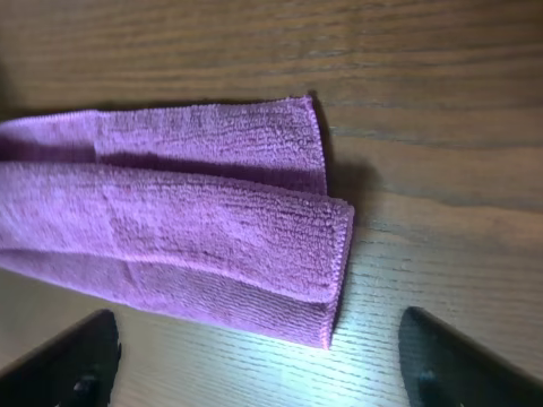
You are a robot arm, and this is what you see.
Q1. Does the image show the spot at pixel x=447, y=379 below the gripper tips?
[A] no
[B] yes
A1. B

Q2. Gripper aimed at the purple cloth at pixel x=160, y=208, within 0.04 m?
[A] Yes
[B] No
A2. B

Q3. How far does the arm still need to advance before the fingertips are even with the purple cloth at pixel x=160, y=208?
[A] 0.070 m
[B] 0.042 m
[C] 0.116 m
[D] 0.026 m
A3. C

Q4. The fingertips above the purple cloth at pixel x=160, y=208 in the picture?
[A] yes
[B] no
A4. B

